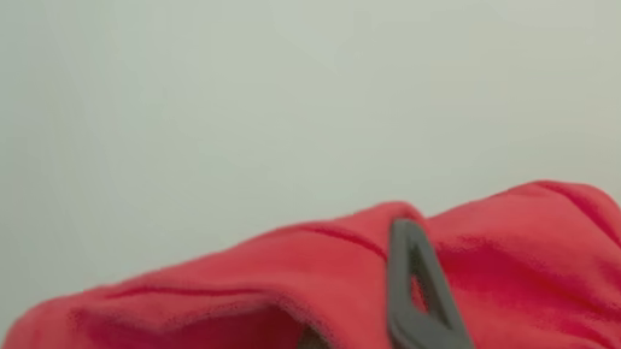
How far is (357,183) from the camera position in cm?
58.7

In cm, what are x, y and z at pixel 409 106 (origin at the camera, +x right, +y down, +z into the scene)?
(9.1, -6.2, 55.1)

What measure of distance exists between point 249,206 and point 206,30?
0.576 ft

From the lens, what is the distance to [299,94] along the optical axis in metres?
0.569

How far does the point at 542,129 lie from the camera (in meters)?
0.533

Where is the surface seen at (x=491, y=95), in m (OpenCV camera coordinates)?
(0.162, -0.071, 0.533)

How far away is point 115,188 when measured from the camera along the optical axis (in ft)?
2.111

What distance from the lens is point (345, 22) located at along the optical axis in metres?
0.537

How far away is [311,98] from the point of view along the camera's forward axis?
22.37 inches

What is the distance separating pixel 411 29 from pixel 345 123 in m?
0.105

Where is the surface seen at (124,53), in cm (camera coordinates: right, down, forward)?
(-17.5, -11.4, 59.0)

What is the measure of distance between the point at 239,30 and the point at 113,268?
12.12 inches

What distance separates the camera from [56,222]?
2.206 ft

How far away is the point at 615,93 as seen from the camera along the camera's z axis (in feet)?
1.667

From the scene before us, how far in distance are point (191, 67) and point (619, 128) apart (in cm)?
39.5

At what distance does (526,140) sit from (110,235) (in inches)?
17.50

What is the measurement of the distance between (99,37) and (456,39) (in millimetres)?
332

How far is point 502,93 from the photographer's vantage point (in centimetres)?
53.0
